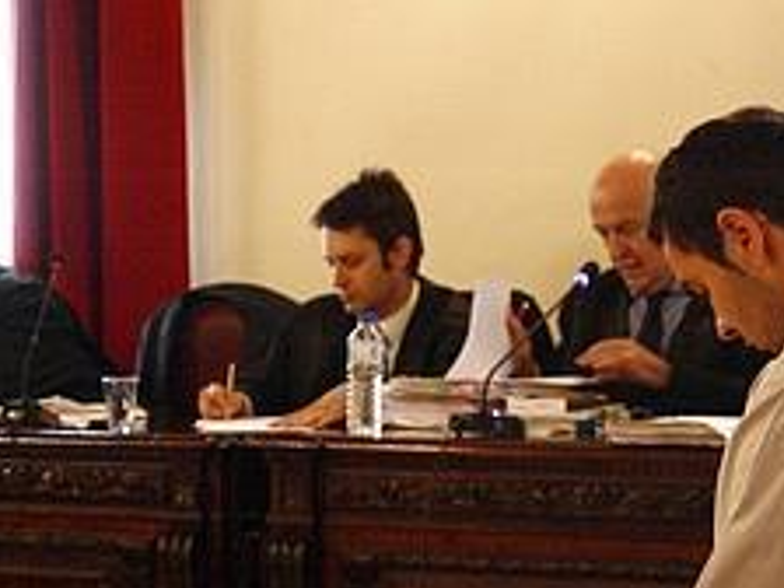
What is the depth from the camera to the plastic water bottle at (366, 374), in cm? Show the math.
Edge pixels: (368, 311), (365, 437)
Physical size across the line of sight ≈ 20.8 cm
Size in the image = √((368 − 365)² + (437 − 311)²) = 126 px
Focal length ≈ 2430 px
Distance from the camera = focal length × physical size ÷ size in the image = 2430 × 20.8 ÷ 126 = 401.1 cm
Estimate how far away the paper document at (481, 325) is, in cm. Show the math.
Edge pixels: (504, 282), (471, 382)
Physical size across the line of sight ≈ 18.4 cm
Size in the image = √((504 − 471)² + (382 − 282)²) = 105 px
Distance from the camera = focal length × physical size ÷ size in the image = 2430 × 18.4 ÷ 105 = 425.8 cm
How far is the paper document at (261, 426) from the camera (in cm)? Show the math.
Edge pixels: (198, 432), (312, 429)
Physical size across the line of sight ≈ 19.2 cm
Size in the image = √((312 − 198)² + (432 − 429)²) = 114 px
Distance from the camera = focal length × physical size ÷ size in the image = 2430 × 19.2 ÷ 114 = 409.3 cm
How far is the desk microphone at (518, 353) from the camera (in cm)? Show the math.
Edge pixels: (587, 265), (587, 439)
Physical size across the line of sight ≈ 27.7 cm
Size in the image = 439 − 265 = 174 px
Distance from the camera = focal length × physical size ÷ size in the image = 2430 × 27.7 ÷ 174 = 386.8 cm
